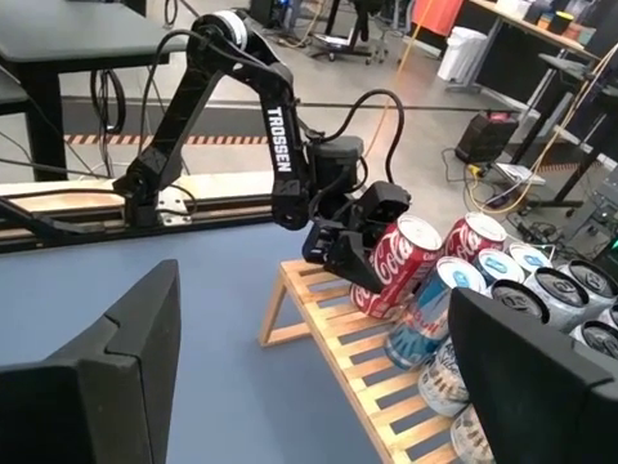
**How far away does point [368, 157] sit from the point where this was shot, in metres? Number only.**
3.210

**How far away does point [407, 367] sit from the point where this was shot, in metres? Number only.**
0.460

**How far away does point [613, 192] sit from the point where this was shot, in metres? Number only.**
2.613

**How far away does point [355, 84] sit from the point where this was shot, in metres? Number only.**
4.445

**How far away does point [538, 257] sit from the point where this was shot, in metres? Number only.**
0.472

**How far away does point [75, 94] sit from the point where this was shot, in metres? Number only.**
2.419

